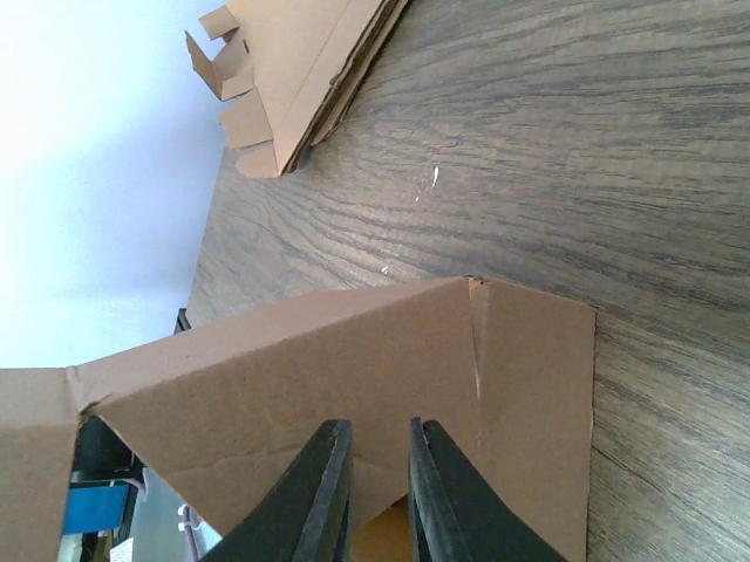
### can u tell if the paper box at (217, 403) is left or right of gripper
I'm going with left.

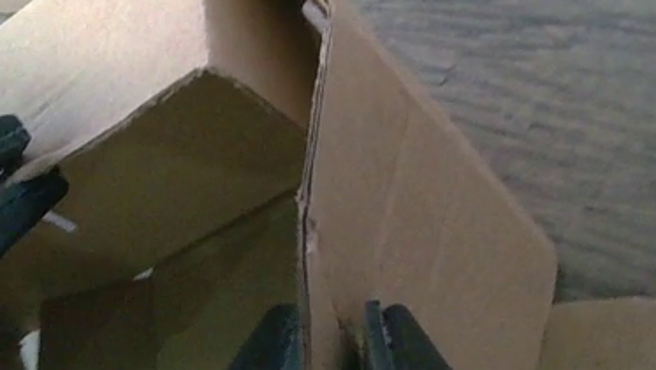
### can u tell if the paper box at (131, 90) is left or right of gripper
I'm going with left.

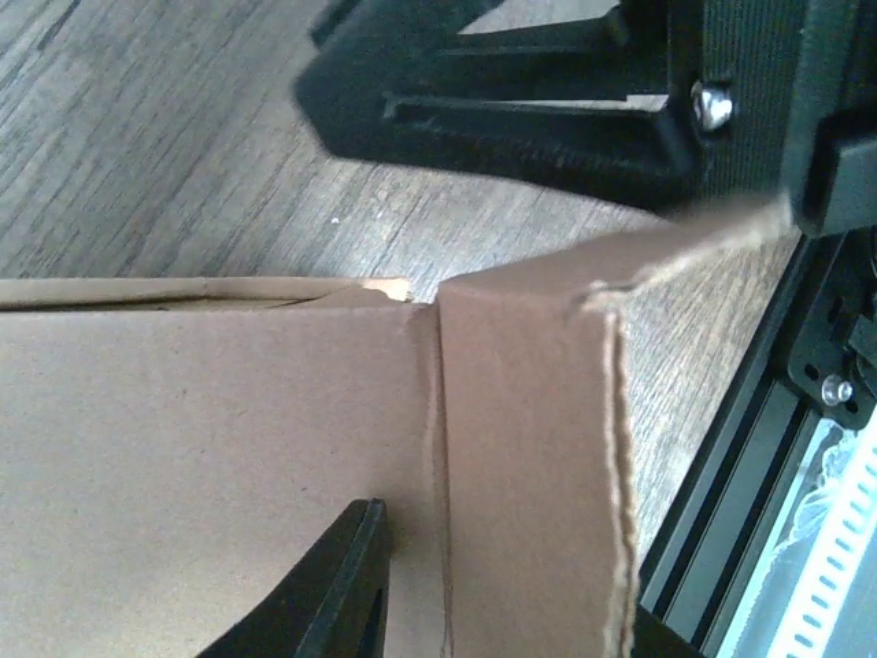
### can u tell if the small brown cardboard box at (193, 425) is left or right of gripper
I'm going with left.

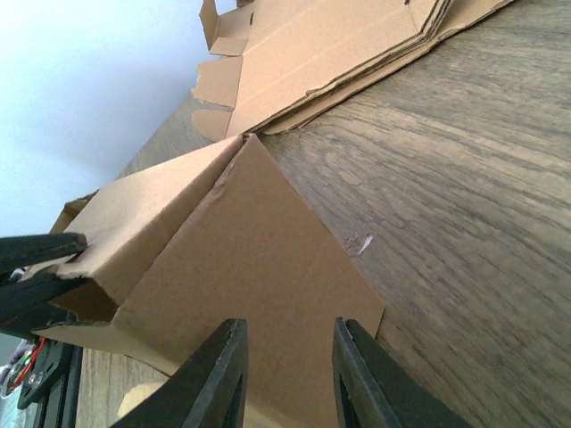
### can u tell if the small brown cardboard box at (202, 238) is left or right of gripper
I'm going with left.

